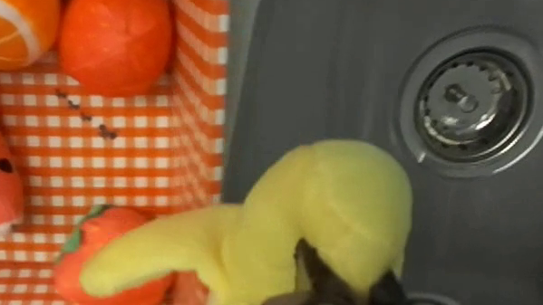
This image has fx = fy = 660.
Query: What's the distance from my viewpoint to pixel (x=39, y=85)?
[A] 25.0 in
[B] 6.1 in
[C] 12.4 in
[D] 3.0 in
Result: [C] 12.4 in
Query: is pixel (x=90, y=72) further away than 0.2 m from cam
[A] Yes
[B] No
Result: [A] Yes
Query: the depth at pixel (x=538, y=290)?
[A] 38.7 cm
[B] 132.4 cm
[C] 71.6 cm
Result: [A] 38.7 cm
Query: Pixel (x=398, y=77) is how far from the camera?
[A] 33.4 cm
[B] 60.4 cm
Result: [A] 33.4 cm
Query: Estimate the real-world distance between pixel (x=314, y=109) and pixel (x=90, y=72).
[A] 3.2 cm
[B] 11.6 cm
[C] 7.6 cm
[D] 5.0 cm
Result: [B] 11.6 cm
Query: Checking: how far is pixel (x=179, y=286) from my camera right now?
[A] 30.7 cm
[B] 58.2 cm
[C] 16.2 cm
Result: [A] 30.7 cm
